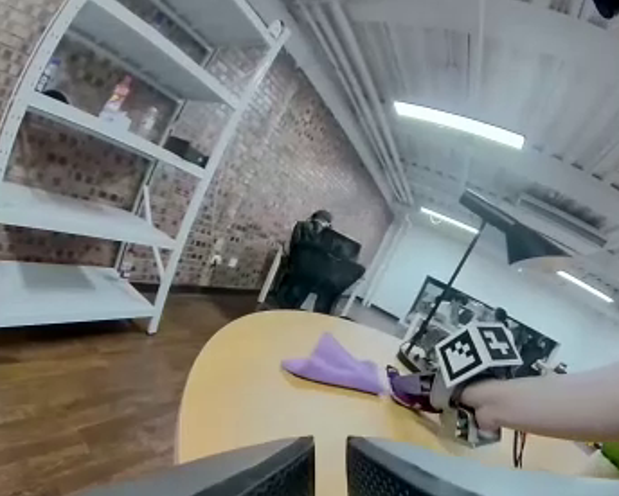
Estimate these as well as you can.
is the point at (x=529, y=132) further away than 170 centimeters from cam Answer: yes
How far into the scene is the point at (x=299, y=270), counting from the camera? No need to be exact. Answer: about 2.06 meters
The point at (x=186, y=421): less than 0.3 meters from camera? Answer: yes
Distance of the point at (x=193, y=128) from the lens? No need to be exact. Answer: about 1.97 meters
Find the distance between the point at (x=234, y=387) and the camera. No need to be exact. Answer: about 0.30 meters
